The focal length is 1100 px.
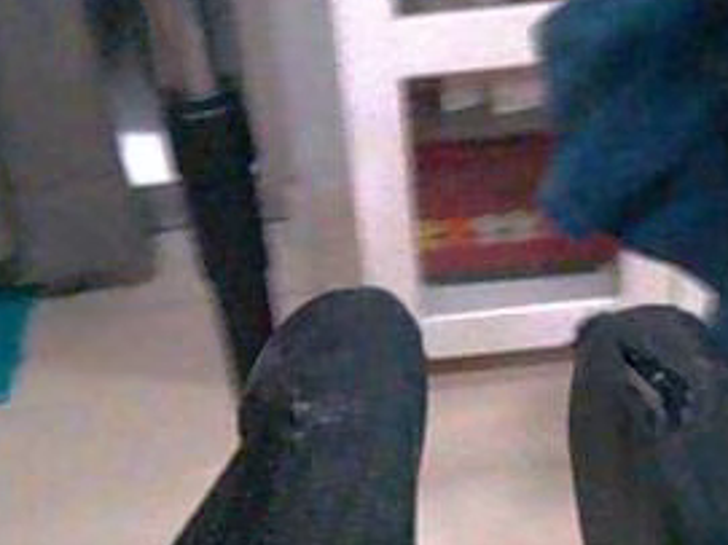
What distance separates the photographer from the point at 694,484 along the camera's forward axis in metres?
0.070

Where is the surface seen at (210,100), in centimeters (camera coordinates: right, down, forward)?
(-5.3, -6.0, 38.4)

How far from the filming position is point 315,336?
84mm

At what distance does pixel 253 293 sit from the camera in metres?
0.425

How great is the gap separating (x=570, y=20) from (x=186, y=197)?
0.716 feet

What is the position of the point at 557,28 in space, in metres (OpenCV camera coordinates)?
(0.094, -0.118, 0.525)

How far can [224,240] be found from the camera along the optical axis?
1.352 ft

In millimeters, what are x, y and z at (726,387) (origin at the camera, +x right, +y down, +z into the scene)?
(26, 8, 77)

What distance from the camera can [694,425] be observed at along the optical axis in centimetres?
7.4

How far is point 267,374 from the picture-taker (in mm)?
83

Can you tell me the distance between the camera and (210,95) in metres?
0.384

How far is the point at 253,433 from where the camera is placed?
0.250 ft

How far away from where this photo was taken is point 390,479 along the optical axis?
7.0cm
